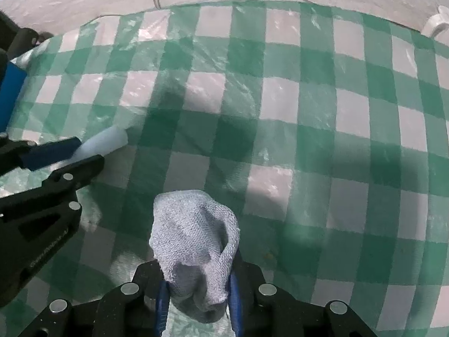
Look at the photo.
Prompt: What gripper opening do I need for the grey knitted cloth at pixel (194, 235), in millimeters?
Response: Maybe 33 millimeters.

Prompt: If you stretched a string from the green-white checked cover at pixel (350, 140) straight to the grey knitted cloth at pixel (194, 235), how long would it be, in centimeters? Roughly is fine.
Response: roughly 14 centimeters

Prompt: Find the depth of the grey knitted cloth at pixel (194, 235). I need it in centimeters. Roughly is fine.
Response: That's 9 centimeters.

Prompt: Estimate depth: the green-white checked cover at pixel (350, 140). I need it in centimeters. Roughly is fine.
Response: About 15 centimeters.

